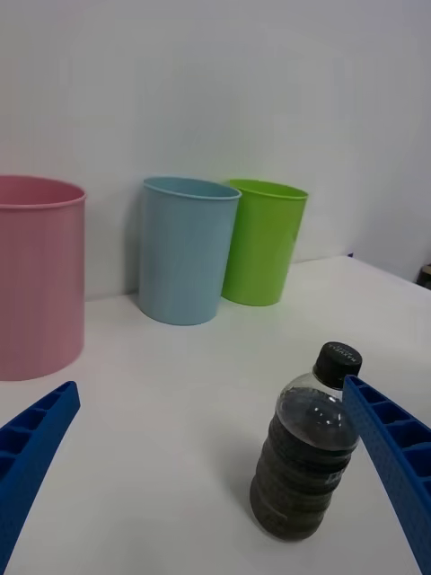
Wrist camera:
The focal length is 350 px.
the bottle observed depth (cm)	26.3
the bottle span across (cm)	6.5
